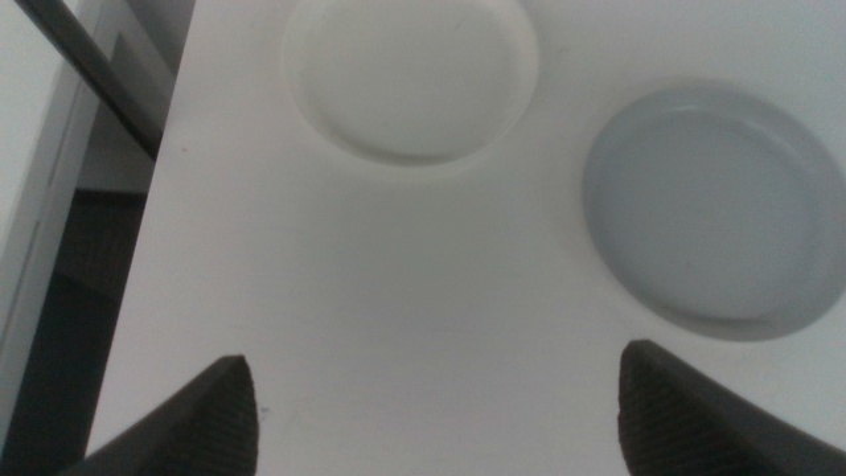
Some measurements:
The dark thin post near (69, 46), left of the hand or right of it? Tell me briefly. Left!
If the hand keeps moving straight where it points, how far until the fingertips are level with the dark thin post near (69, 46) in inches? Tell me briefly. 11 inches.
